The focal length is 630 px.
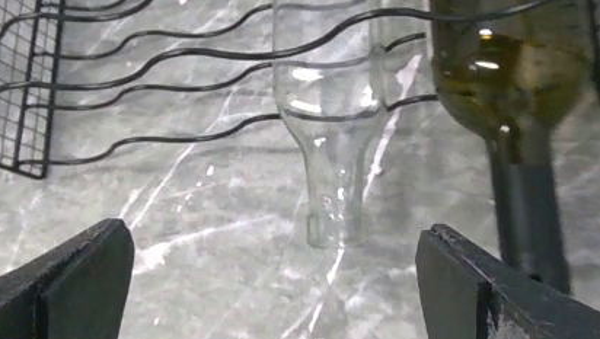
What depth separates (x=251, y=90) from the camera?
41.0 centimetres

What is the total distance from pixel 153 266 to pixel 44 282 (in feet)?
0.988

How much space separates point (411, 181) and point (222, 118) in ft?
0.432

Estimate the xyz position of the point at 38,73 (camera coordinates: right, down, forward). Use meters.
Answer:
(-0.196, -0.072, 0.471)

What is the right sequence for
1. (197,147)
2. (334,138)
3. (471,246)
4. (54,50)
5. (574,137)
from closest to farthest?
(471,246) → (574,137) → (334,138) → (197,147) → (54,50)

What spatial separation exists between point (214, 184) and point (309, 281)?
0.292 ft

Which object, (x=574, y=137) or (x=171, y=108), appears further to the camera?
(x=171, y=108)

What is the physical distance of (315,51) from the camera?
395mm

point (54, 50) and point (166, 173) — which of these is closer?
point (166, 173)

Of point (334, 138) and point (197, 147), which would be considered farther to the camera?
point (197, 147)

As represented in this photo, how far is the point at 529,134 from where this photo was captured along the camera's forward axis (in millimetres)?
282

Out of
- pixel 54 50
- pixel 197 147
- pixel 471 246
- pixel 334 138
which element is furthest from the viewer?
pixel 54 50

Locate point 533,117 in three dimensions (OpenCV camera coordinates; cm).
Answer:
(10.5, -2.4, 28.4)

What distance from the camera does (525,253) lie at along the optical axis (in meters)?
0.267

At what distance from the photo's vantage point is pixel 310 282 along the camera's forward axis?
1.179 ft

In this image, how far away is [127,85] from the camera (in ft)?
1.458

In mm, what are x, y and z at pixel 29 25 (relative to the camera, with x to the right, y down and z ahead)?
(-214, -114, 494)

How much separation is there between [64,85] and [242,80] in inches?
4.85

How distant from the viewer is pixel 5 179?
1.509 ft

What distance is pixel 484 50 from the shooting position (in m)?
0.287

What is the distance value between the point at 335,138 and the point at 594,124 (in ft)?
0.463

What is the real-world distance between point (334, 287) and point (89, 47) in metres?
0.260

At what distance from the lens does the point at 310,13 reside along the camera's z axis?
15.84 inches
